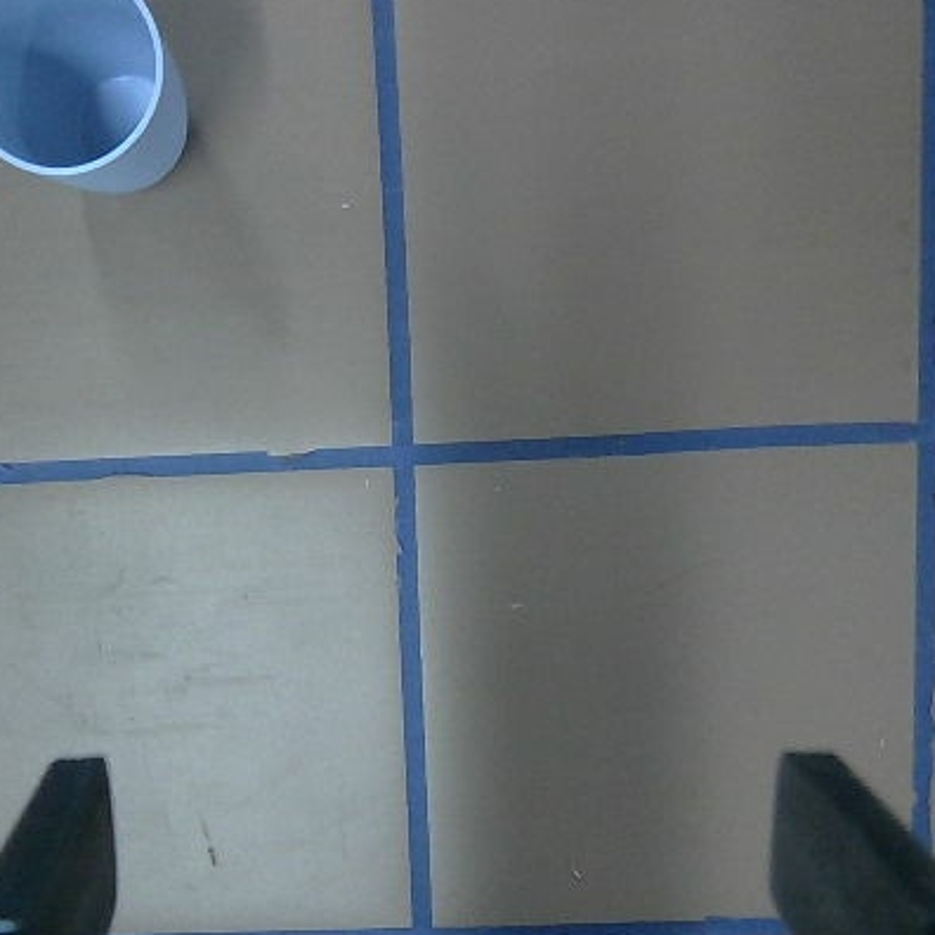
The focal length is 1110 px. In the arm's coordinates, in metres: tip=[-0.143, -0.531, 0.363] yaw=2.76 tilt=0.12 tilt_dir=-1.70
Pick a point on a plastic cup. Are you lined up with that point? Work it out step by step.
Plastic cup: pixel (62, 64)
Where the gripper would land: (428, 521)
Gap right in the image ~ -0.157 m
Gap up in the image ~ 0.204 m
Image right, in the arm's axes = (cos(yaw), sin(yaw)) = (cos(2.76), sin(2.76)) = (-0.928, 0.372)
Image up, in the arm's axes = (-sin(yaw), cos(yaw)) = (-0.372, -0.928)
Move = gap right * image right + gap up * image up = -0.157 * (-0.928, 0.372) + 0.204 * (-0.372, -0.928) = (0.070, -0.248) m
Goal = tip + move = (-0.143, -0.531) + (0.070, -0.248) = (-0.073, -0.779) m
Distance to move = sqrt(0.070**2 + (-0.248)**2) = 0.258 m
Lined up (within 0.02 m)? 0.258 >= 0.02, so no
